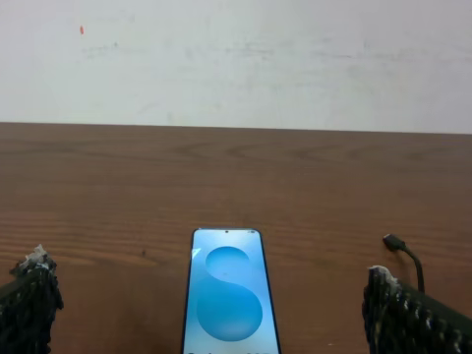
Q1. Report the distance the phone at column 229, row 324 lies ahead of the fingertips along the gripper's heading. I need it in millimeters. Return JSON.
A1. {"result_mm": 108}

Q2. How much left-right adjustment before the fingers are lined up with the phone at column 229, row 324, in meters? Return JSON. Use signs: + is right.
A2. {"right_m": 0.012}

